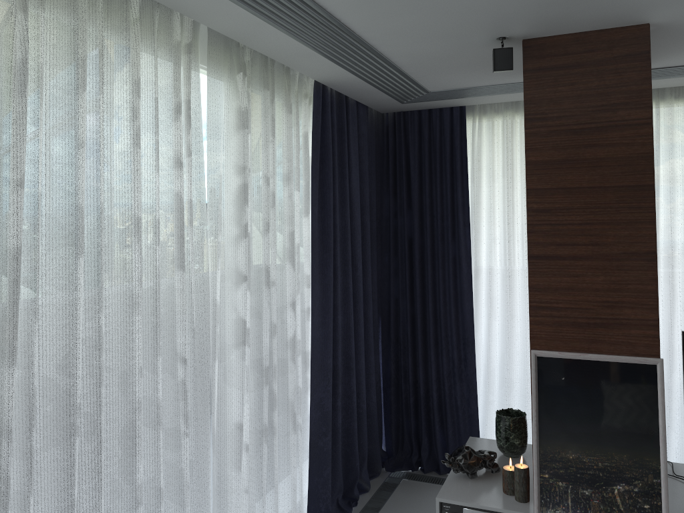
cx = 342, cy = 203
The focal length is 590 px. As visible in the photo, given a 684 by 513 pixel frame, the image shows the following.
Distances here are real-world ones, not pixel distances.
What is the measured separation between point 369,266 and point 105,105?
7.75 ft

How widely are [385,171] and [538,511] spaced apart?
7.99 feet

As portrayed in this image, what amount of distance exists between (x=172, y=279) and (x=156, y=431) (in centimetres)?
54

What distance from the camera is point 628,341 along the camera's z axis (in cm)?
239

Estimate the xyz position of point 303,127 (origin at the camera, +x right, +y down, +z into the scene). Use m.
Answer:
(-0.21, -0.41, 3.22)

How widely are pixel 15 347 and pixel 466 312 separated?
10.0 ft

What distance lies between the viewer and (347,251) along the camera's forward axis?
3.64 meters

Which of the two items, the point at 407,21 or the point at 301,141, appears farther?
the point at 301,141

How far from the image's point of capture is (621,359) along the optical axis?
2387 mm

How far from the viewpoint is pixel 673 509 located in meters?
2.55

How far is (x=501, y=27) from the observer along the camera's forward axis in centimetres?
241

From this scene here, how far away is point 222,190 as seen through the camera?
2578 millimetres

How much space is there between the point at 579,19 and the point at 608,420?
1618 mm

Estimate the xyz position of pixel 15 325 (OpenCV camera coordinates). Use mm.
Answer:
(-847, 316, 1529)

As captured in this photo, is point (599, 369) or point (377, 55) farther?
point (377, 55)

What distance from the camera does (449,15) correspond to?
2266mm

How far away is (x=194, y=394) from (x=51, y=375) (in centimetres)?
68

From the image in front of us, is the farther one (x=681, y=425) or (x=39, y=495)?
(x=681, y=425)

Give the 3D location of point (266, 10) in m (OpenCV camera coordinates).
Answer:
(-0.28, -0.71, 2.17)

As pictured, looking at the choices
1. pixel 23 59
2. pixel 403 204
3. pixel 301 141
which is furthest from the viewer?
pixel 403 204

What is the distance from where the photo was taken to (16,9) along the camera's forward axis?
61.9 inches

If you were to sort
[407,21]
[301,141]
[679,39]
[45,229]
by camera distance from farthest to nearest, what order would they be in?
[301,141] → [679,39] → [407,21] → [45,229]

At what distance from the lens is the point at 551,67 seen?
2.53 meters
